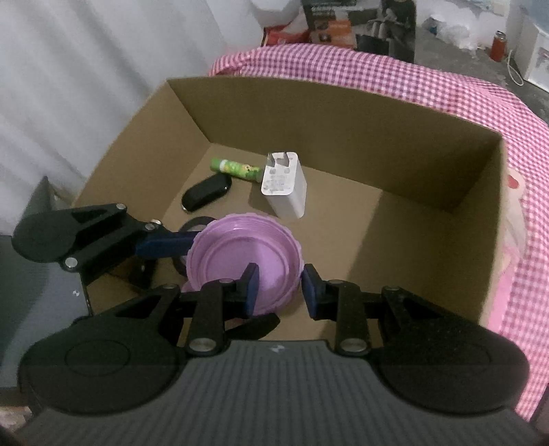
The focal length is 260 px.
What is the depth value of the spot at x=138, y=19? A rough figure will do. 75 cm
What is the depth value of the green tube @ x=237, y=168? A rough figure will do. 27 cm
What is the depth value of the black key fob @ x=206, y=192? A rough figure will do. 28 cm
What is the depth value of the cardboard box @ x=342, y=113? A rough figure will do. 18 cm
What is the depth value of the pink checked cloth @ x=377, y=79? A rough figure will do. 28 cm
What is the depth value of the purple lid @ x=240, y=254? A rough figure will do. 17 cm
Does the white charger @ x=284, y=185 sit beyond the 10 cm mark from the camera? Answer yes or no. Yes
